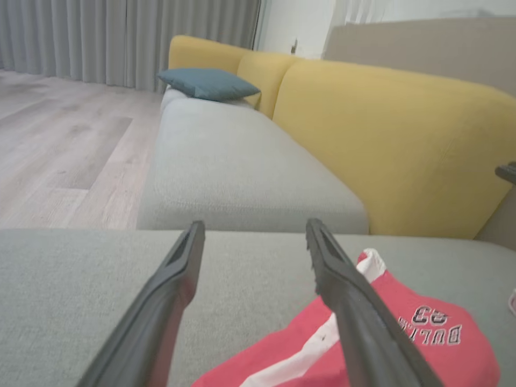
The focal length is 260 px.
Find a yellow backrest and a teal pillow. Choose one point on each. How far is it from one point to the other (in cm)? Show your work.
Yellow backrest: pixel (412, 133), depth ~ 62.8 cm
Teal pillow: pixel (207, 84), depth ~ 147.7 cm
Gap in the image plane ~ 82.4 cm
Depth gap = 147.7 - 62.8 = 84.9 cm
Straight-line distance = sqrt(gap in the image plane**2 + depth gap**2) = sqrt(82.4**2 + 84.9**2) = 118.3 cm
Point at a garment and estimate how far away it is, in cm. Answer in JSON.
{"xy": [295, 358], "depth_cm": 21.0}
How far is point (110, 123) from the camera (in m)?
1.891
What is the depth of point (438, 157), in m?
0.578
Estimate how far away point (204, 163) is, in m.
0.649
